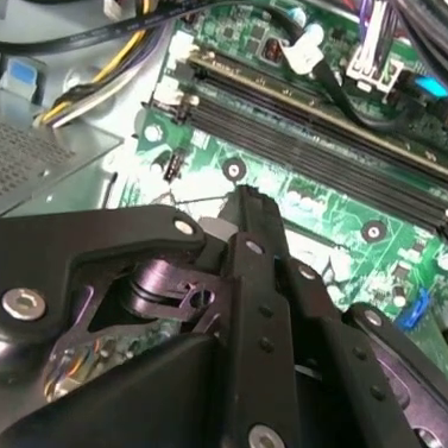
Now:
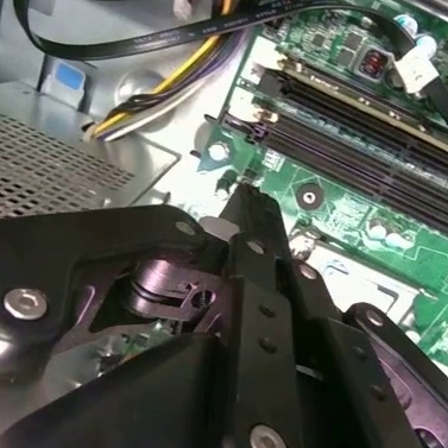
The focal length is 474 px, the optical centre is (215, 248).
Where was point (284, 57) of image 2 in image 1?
[196, 48]
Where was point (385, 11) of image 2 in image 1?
[280, 6]
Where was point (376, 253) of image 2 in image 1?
[295, 218]
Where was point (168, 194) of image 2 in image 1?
[115, 174]
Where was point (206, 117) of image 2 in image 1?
[142, 103]
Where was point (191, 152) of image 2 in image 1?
[132, 135]
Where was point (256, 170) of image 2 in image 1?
[186, 148]
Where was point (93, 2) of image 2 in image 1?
[39, 7]
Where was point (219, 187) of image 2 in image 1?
[154, 163]
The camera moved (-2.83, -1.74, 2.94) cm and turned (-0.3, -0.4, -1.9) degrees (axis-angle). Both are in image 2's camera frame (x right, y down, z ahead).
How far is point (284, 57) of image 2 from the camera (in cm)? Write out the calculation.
Match in image 1: (196, 48)
Lens distortion: small
With the camera's turn undone = (196, 48) rotated by (0.3, 0.4, 1.9) degrees = (206, 45)
Disparity in x = 206 - 284 = -78 px
Pixels from centre = 206 - 215 = -9 px
Depth = (focal length × move right - pixels from centre × move ahead) / disparity = (474 × (-2.83) - (-9) × 2.94) / (-78) = (-1341.42 - (-26.46)) / (-78) = -1314.96 / (-78) = 16.9 cm
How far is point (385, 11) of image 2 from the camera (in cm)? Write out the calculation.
Match in image 1: (280, 6)
Lens distortion: small
With the camera's turn undone = (280, 6) rotated by (0.3, 0.4, 1.9) degrees = (292, 5)
Disparity in x = 292 - 385 = -93 px
Pixels from centre = 292 - 215 = 77 px
Depth = (focal length × move right - pixels from centre × move ahead) / disparity = (474 × (-2.83) - 77 × 2.94) / (-93) = (-1341.42 - 226.38) / (-93) = -1567.8 / (-93) = 16.9 cm
